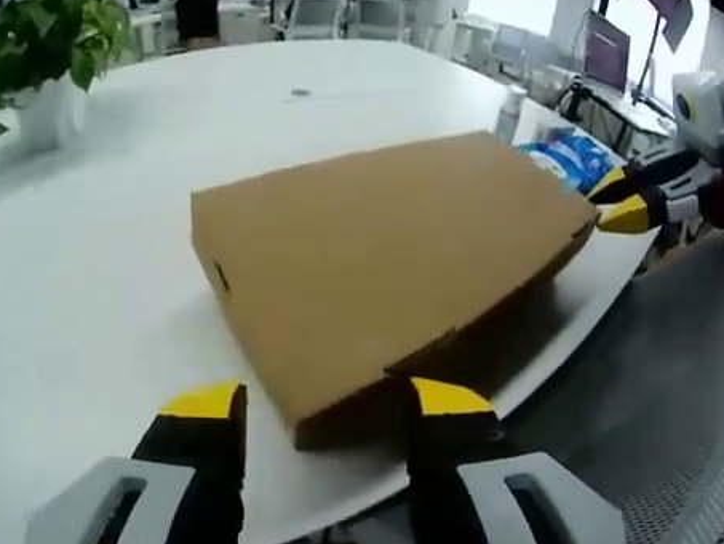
[request] camera distance: the surface at x=245, y=316 less than the surface at x=608, y=336? (Y/N)
[reply] Y.
[request] Estimate depth: the surface at x=111, y=124. Tell me briefly.
[reply] About 0.436 m from the camera.
[request] The surface at x=51, y=359 is how far from the camera? Tell me briefly.
[reply] About 0.175 m.
[request] Which is farther away in this picture, the surface at x=341, y=58 or the surface at x=198, y=266? Tell me briefly.
[reply] I'd go with the surface at x=341, y=58.
[request] Estimate how far from the lens the surface at x=59, y=368 is. Tell me briefly.
[reply] Somewhere near 0.174 m.
